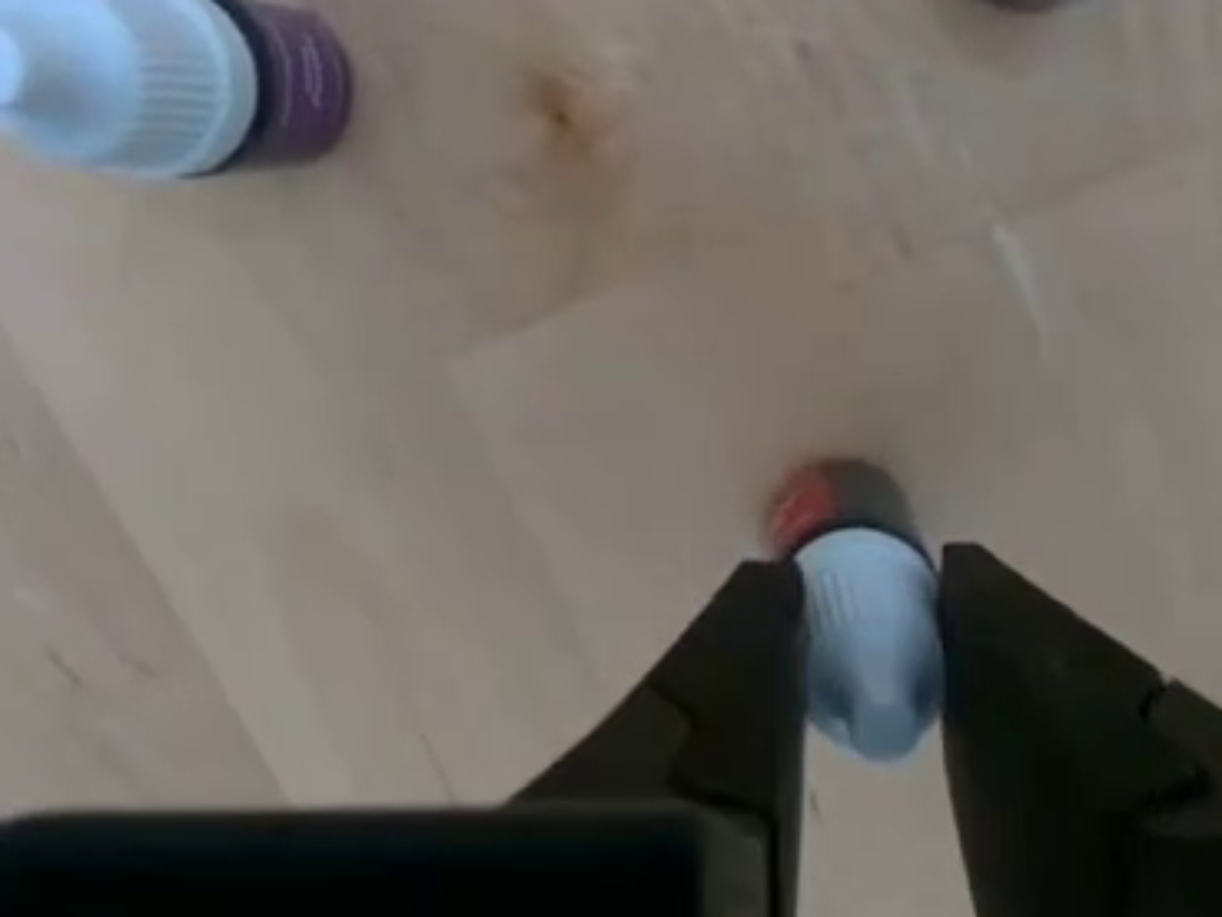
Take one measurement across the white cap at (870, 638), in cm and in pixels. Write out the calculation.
True size ≈ 2.2 cm
Edges: (861, 528), (881, 760)
Apparent size = √((881 − 861)² + (760 − 528)²) = 233 px
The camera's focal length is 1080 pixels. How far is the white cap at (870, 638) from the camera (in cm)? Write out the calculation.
Depth = focal length × true size / apparent size = 1080 × 2.2 / 233 = 10.2 cm
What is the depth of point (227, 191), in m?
0.124
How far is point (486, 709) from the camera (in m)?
0.138
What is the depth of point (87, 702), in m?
0.139
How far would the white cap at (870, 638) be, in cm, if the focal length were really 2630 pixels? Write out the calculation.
Depth = focal length × true size / apparent size = 2630 × 2.2 / 233 = 24.8 cm
